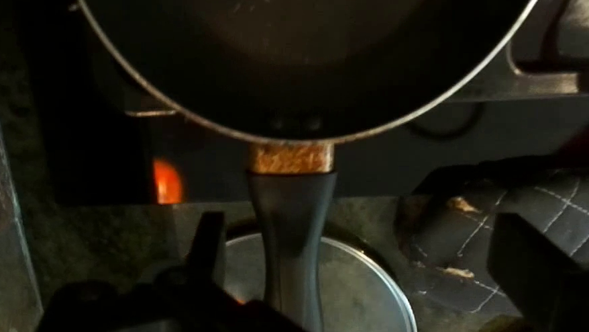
Going straight from the point at (x=150, y=195) to the dark quilted mitt seen at (x=567, y=224) covers 260 millimetres.
distance from the point at (x=508, y=306) to the pan seen at (x=300, y=15) is roughly 228 millimetres
The depth of the pan seen at (x=300, y=15) is 242 millimetres.
The point at (x=150, y=195) has a depth from the camera of 329 millimetres.
From the viewpoint of this photo, the dark quilted mitt seen at (x=567, y=224) is 300 millimetres away.
The depth of the point at (x=171, y=49) is 229 millimetres.
The Euclidean distance from the point at (x=63, y=225) to the point at (x=339, y=173) measures 198 millimetres.
In the real scene, the point at (x=135, y=85) and the point at (x=408, y=223) are separated by 198 millimetres, point to point.
